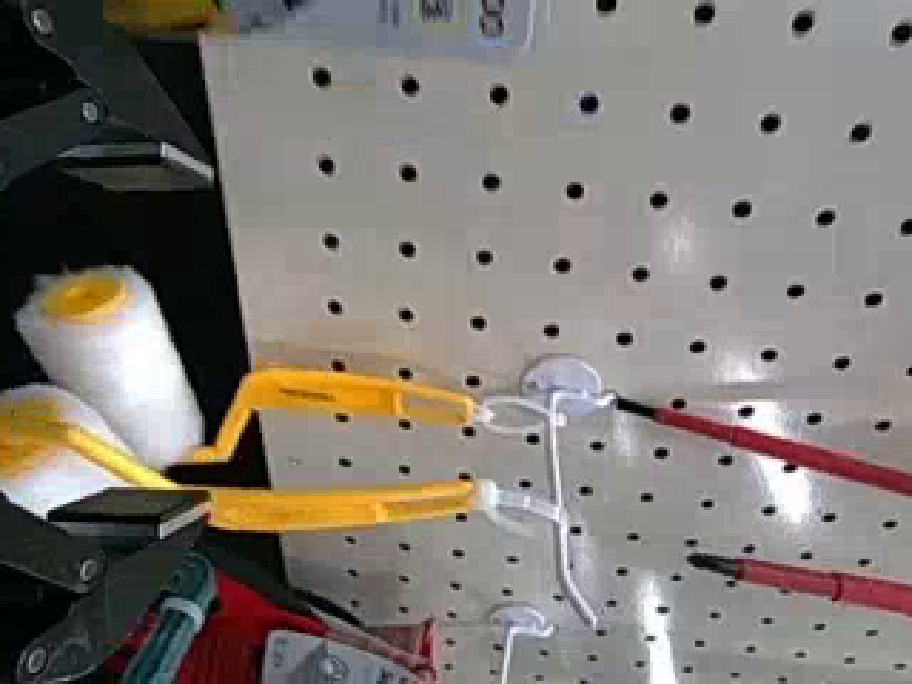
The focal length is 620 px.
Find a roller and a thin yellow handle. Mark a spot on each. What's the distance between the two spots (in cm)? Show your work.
Roller: at (89, 320), depth ≈ 21.1 cm
Thin yellow handle: at (275, 389), depth ≈ 24.8 cm
Offset across the image ≈ 5.8 cm
Depth offset = 24.8 - 21.1 = 3.7 cm
Total distance = sqrt(offset across the image^2 + depth offset^2) = sqrt(5.8^2 + 3.7^2) = 6.9 cm
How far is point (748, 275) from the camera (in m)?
0.229
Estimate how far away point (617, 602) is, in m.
0.344
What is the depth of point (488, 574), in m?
0.339
